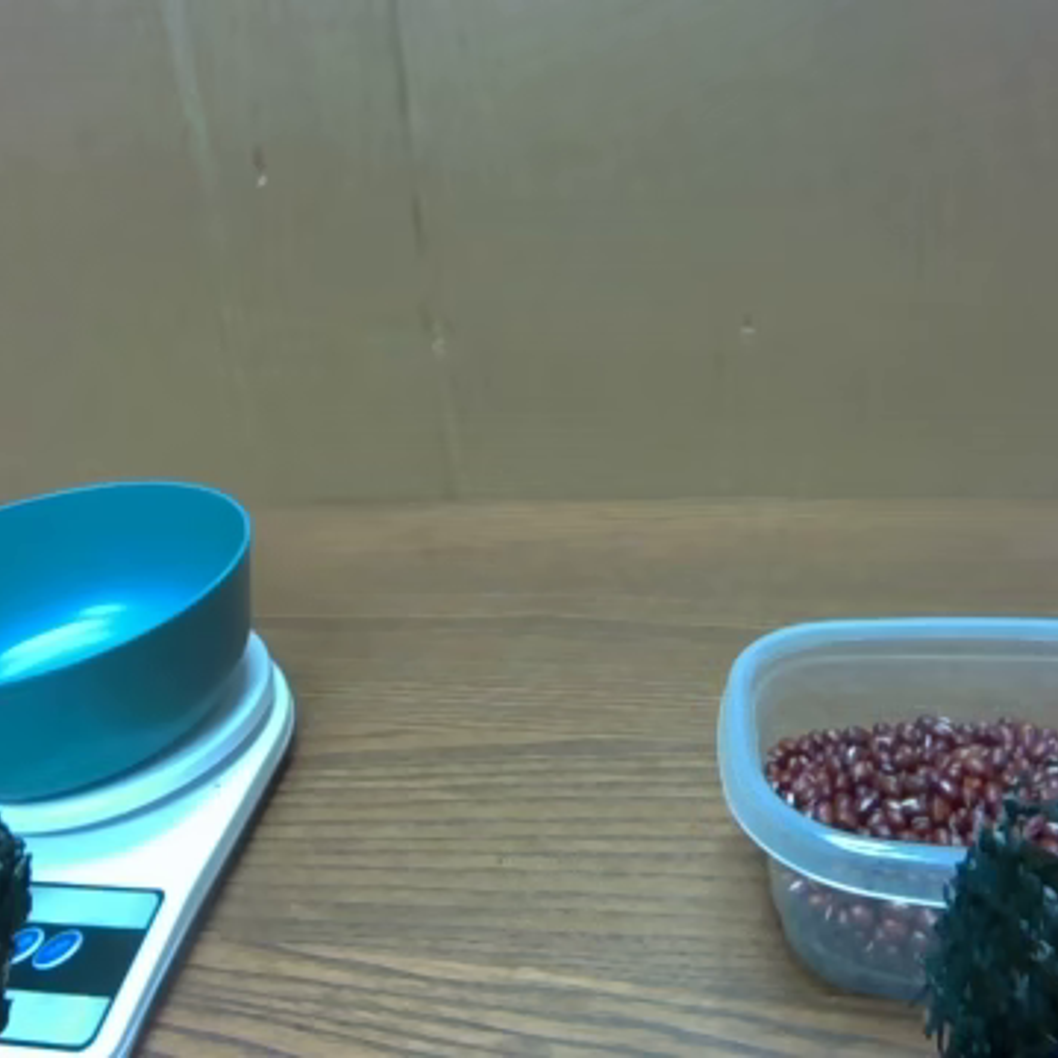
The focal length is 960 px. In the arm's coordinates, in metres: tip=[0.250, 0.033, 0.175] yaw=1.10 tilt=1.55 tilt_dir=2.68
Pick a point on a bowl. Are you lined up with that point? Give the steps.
Bowl: at (113, 574)
Spot straight below the gripper: below the image
Error right in the image ≈ -0.194 m
Error up in the image ≈ 0.320 m
Image right, in the arm's axes = (cos(yaw), sin(yaw)) = (cos(1.10), sin(1.10)) = (0.454, 0.891)
Image up, in the arm's axes = (-sin(yaw), cos(yaw)) = (-0.891, 0.454)
Move = error right × image right + error up × image up = -0.194 × (0.454, 0.891) + 0.320 × (-0.891, 0.454) = (-0.373, -0.028) m
New position = tip + move = (0.250, 0.033) + (-0.373, -0.028) = (-0.123, 0.005) m
Distance to move = √((-0.373)² + (-0.028)²) = 0.374 m
Lined up (within 0.02 m)? 0.374 ≥ 0.02, so no
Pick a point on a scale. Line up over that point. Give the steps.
Scale: at (133, 839)
Spot straight below the gripper: below the image
Error right in the image ≈ -0.149 m
Error up in the image ≈ 0.189 m
Image right, in the arm's axes = (cos(yaw), sin(yaw)) = (cos(1.10), sin(1.10)) = (0.454, 0.891)
Image up, in the arm's axes = (-sin(yaw), cos(yaw)) = (-0.891, 0.454)
Move = error right × image right + error up × image up = -0.149 × (0.454, 0.891) + 0.189 × (-0.891, 0.454) = (-0.236, -0.047) m
New position = tip + move = (0.250, 0.033) + (-0.236, -0.047) = (0.014, -0.014) m
Distance to move = √((-0.236)² + (-0.047)²) = 0.241 m
Lined up before moving (within 0.02 m)? 0.241 ≥ 0.02, so no
